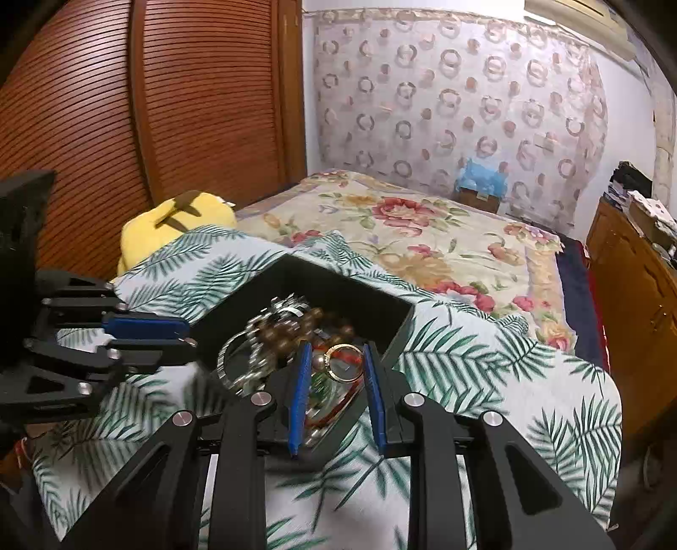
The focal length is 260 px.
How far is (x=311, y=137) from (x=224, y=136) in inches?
53.64

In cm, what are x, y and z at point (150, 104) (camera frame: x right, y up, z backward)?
(-61.5, 59.6, -52.7)

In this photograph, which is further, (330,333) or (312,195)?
(312,195)

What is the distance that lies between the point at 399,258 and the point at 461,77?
5.076ft

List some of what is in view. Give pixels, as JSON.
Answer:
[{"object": "gold ring", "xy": [344, 363]}, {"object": "louvred wooden door", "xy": [127, 106]}]

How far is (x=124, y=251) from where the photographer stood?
47.3 centimetres

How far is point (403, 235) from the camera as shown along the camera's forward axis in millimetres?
923

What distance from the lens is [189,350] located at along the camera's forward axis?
0.129 metres

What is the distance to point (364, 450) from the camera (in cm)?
15.4

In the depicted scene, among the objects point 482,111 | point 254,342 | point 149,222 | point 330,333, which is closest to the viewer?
point 254,342

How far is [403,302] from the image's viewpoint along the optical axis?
182 mm

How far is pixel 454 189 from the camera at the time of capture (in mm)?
1729

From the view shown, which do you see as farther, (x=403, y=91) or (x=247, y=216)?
(x=403, y=91)

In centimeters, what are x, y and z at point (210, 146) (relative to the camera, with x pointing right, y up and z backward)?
(-49.9, 54.9, -83.6)

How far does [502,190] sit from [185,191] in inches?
72.98

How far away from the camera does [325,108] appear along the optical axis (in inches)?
71.23

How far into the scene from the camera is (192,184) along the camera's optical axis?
833 millimetres

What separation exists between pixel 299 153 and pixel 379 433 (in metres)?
2.322
